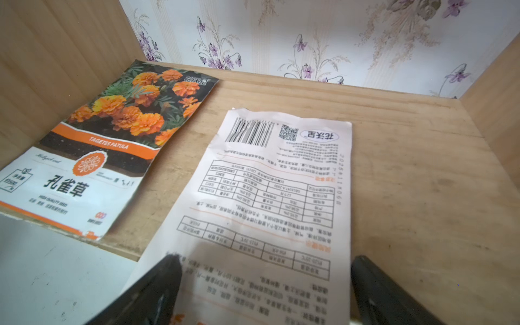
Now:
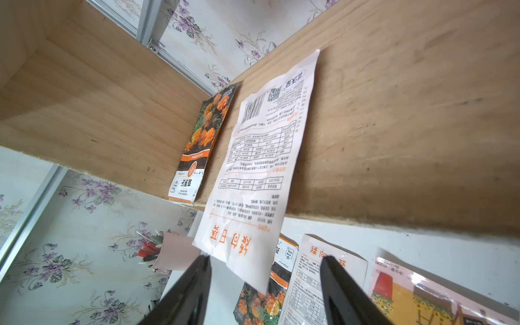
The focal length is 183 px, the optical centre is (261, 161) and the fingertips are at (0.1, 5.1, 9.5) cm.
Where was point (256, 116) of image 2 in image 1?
[262, 146]
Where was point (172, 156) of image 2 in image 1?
[34, 116]
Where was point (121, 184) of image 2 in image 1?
out of view
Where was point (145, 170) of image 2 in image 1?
out of view
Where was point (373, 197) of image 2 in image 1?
[434, 316]
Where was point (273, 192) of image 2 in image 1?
[313, 280]
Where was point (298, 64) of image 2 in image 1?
[322, 120]
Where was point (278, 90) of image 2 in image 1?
[293, 132]
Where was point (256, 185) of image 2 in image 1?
[269, 254]
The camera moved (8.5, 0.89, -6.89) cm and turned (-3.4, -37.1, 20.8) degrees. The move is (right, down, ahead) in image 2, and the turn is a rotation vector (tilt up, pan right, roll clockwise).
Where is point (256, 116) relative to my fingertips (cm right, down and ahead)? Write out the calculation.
In image 1: (262, 146)
Lens distortion: small
Without the rotation = (262, 146) rotated by (3.4, 37.1, -20.8) degrees = (388, 105)
Parallax in x = 388 - 256 = 132 px
Pixels from centre = 388 - 261 = 127 px
Depth = (focal length * move right - pixels from centre * move ahead) / parallax = (183 * 8.5 - 127 * (-6.89)) / 132 = (1555.5 - (-875.03)) / 132 = 2430.53 / 132 = 18.4 cm
Right of the camera: about -0.5 cm
Down from the camera: about -4.3 cm
From the fingertips = (right, down, depth) - fingertips = (-0.5, -4.3, 18.4) - (0.1, 5.1, 9.5) = (-0.6, -9.4, 8.9) cm
Between the fingers? no
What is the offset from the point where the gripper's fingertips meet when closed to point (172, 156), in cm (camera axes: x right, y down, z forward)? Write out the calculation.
In image 1: (34, 116)
Lens distortion: small
Without the rotation = (34, 116) rotated by (3.4, 37.1, -20.8) degrees = (212, 160)
Parallax in x = 212 - 172 = 40 px
Pixels from centre = 212 - 261 = -49 px
Depth = (focal length * move right - pixels from centre * move ahead) / parallax = (183 * 8.5 - (-49) * (-6.89)) / 40 = (1555.5 - 337.61) / 40 = 1217.89 / 40 = 30.4 cm
Right of the camera = (x - centre x) * depth / focal length = (172 - 261) * 30.4 / 183 = -14.8 cm
Down from the camera = (y - centre y) * depth / focal length = (156 - 161) * 30.4 / 183 = -0.8 cm
From the fingertips = (right, down, depth) - fingertips = (-14.8, -0.8, 30.4) - (0.1, 5.1, 9.5) = (-14.9, -5.9, 20.9) cm
Between the fingers? no
